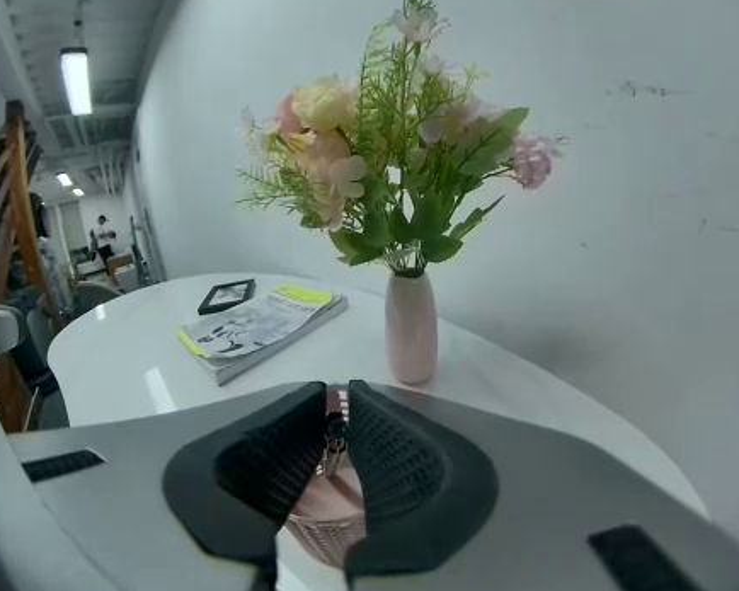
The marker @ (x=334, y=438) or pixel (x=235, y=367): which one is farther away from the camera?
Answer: pixel (x=235, y=367)
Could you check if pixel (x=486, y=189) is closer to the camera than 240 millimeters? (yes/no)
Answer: no
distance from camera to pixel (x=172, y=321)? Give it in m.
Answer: 0.479 meters
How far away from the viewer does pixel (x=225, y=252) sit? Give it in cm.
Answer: 100.0 centimeters
